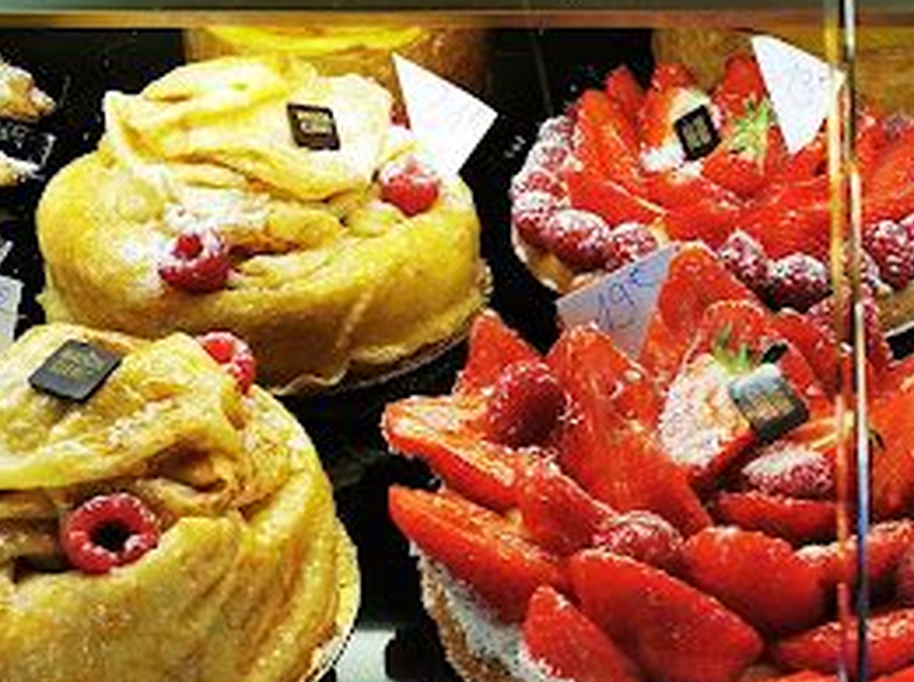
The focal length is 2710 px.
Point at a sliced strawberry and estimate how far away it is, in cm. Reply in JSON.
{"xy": [663, 620], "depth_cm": 72.2}
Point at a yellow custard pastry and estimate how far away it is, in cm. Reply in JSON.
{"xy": [264, 222], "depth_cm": 89.1}
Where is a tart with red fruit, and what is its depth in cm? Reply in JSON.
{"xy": [733, 194], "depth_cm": 92.0}
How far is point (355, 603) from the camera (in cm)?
79.3
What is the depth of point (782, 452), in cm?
76.3
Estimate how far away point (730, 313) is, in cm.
80.6
